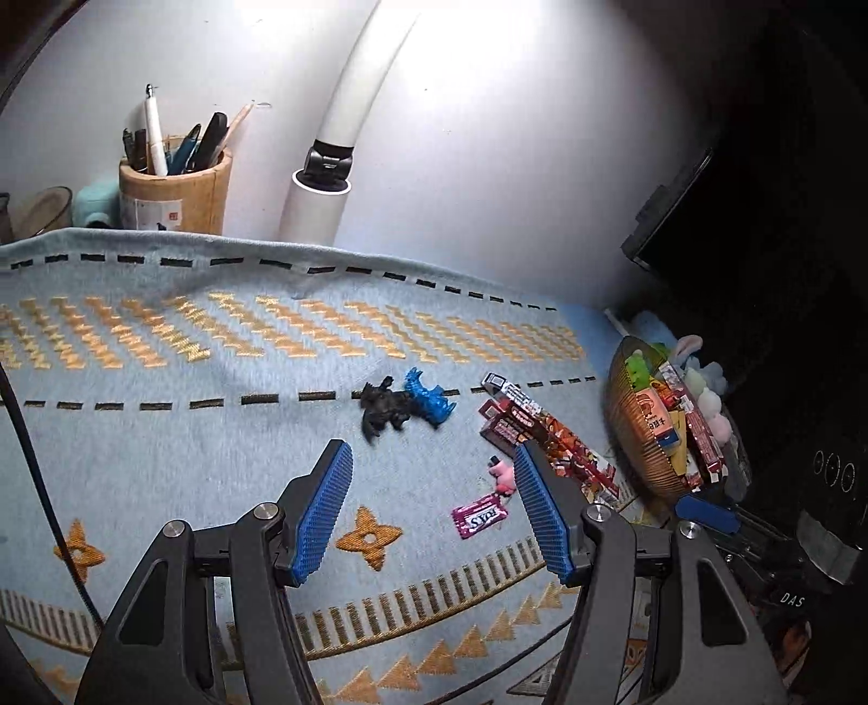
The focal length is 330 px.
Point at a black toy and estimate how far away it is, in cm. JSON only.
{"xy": [384, 405], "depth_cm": 23.4}
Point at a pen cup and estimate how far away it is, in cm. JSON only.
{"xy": [188, 202], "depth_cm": 15.9}
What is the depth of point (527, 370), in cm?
36.6
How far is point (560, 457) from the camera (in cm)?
27.8
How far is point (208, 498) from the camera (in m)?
0.15
